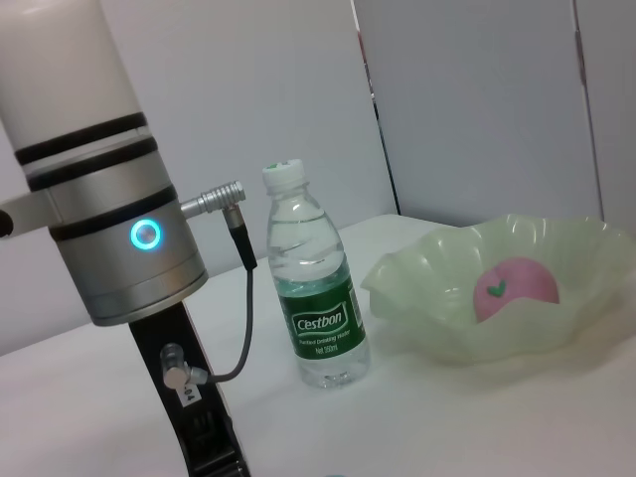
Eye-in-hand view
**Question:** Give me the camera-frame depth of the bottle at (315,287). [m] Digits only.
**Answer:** 0.447

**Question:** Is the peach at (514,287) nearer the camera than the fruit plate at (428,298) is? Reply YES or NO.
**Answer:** YES

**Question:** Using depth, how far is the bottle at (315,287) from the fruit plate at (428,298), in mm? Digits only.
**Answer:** 149

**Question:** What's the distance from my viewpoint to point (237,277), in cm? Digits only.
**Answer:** 82.3

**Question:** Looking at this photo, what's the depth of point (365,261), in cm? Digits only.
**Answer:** 75.0

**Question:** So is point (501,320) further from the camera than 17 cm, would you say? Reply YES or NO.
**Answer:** YES

